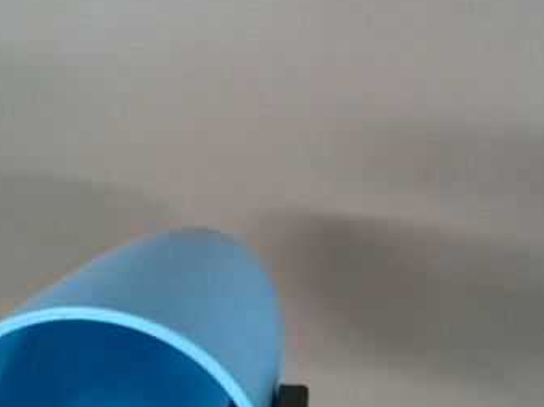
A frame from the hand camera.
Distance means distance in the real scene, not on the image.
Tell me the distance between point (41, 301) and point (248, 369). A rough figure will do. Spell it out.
Five centimetres.
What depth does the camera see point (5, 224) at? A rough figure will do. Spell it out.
Thirty-five centimetres.
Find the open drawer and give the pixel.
Not in view.
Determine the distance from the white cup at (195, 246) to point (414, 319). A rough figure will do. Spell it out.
No white cup in this image.
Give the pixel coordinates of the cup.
(102, 402)
